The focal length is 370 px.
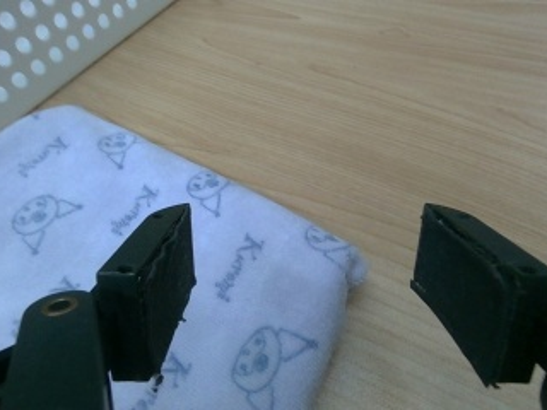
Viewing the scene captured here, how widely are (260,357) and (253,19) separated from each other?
0.259 meters

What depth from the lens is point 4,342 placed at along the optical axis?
0.132 meters

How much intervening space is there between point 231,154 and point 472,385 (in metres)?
0.152

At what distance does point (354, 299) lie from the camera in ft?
0.502

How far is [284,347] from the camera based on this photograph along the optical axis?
0.384 feet

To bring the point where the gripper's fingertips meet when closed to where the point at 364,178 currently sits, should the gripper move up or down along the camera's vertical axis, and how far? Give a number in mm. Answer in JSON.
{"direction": "up", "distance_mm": 20}

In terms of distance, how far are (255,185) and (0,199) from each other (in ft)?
0.384

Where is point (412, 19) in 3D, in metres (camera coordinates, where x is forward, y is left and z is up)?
(0.268, -0.101, 0.135)

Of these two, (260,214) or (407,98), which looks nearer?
(260,214)

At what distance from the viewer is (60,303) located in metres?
0.064

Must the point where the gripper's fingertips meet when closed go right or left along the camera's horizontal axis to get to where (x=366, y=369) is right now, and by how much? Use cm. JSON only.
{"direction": "right", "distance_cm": 2.6}

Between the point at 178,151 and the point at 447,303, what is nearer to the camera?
the point at 447,303

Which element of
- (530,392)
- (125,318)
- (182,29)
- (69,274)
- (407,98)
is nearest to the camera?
(125,318)

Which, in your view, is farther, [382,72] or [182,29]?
[182,29]

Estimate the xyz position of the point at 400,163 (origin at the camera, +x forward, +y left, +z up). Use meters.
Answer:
(0.192, -0.066, 0.022)

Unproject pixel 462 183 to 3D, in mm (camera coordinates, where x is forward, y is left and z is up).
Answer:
(181, -92, 10)

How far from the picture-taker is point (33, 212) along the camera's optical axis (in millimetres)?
163

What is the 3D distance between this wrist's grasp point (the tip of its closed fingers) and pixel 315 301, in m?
0.029

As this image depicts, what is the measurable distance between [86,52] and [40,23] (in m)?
0.037

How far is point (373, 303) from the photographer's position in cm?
15.1

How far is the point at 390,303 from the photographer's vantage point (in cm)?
15.1

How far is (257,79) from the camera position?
0.804 feet

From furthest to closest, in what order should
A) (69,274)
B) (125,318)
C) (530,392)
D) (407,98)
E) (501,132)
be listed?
(407,98)
(501,132)
(69,274)
(530,392)
(125,318)

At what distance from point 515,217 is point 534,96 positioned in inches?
3.52

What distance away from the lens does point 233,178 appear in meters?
0.197

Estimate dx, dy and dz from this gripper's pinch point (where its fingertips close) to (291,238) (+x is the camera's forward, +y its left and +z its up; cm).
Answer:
(2.8, 0.2, -0.6)

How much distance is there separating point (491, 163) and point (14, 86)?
282mm
